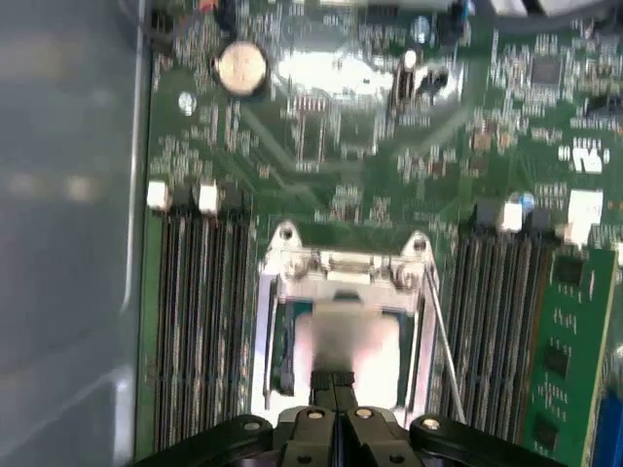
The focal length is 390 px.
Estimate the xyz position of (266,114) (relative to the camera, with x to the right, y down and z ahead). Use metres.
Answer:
(-0.018, -0.052, 0.162)

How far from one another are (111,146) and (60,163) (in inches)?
1.15

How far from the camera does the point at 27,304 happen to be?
0.109 m

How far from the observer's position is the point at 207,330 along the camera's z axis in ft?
0.551

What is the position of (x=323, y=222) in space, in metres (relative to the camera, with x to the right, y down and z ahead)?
(0.006, -0.007, 0.163)

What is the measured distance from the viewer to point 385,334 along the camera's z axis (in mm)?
157

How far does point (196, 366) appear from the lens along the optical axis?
0.171 m

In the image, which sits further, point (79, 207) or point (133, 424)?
point (133, 424)

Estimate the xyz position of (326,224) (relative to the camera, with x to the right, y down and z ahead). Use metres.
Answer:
(0.007, -0.006, 0.163)

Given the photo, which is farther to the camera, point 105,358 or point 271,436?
point 105,358

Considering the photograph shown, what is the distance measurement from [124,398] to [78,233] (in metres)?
0.083

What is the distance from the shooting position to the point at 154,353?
0.559ft

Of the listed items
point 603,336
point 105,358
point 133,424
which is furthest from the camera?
point 133,424

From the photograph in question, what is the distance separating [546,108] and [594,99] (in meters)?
0.019

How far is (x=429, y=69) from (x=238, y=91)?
0.079 m

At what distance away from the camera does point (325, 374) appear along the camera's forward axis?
15.3cm

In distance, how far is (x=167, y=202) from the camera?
0.151m

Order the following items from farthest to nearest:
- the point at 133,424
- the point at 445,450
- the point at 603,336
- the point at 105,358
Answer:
1. the point at 133,424
2. the point at 105,358
3. the point at 603,336
4. the point at 445,450

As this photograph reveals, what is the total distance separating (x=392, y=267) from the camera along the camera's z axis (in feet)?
0.518

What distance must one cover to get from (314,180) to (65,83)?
92 millimetres

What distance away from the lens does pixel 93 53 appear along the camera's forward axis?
0.128 m
